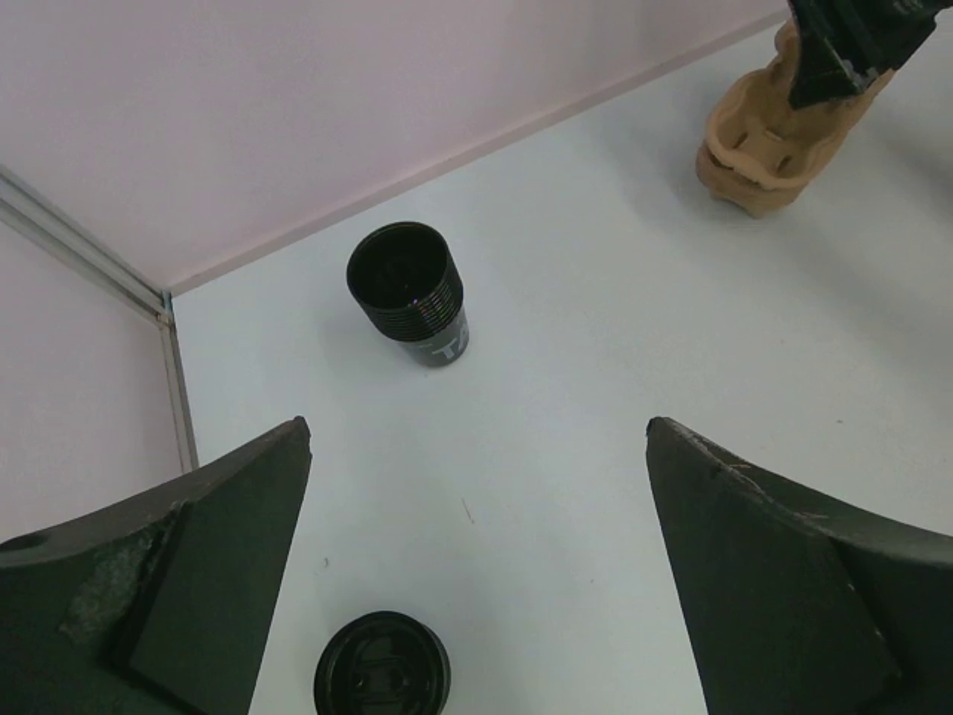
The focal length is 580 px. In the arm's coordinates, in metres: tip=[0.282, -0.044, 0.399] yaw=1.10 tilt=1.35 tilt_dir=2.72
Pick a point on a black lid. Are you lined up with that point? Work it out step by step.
Black lid: at (384, 663)
Spot straight below the gripper: (571, 583)
Offset right in the image ~ -0.136 m
Offset up in the image ~ -0.059 m
Image right, in the arm's axes = (cos(yaw), sin(yaw)) = (cos(1.10), sin(1.10)) = (0.454, 0.891)
Image up, in the arm's axes = (-sin(yaw), cos(yaw)) = (-0.891, 0.454)
Move = offset right * image right + offset up * image up = -0.136 * (0.454, 0.891) + (-0.059) * (-0.891, 0.454) = (-0.009, -0.148) m
Goal = tip + move = (0.282, -0.044) + (-0.009, -0.148) = (0.273, -0.192) m
Distance to move = sqrt((-0.009)**2 + (-0.148)**2) = 0.148 m
Lined up (within 0.02 m)? 0.148 >= 0.02, so no
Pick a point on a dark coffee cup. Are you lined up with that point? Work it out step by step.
Dark coffee cup: at (405, 282)
Spot straight below the gripper: (571, 583)
Offset right in the image ~ -0.128 m
Offset up in the image ~ 0.259 m
Image right, in the arm's axes = (cos(yaw), sin(yaw)) = (cos(1.10), sin(1.10)) = (0.454, 0.891)
Image up, in the arm's axes = (-sin(yaw), cos(yaw)) = (-0.891, 0.454)
Move = offset right * image right + offset up * image up = -0.128 * (0.454, 0.891) + 0.259 * (-0.891, 0.454) = (-0.289, 0.004) m
Goal = tip + move = (0.282, -0.044) + (-0.289, 0.004) = (-0.007, -0.040) m
Distance to move = sqrt((-0.289)**2 + 0.004**2) = 0.289 m
Lined up (within 0.02 m)? 0.289 >= 0.02, so no
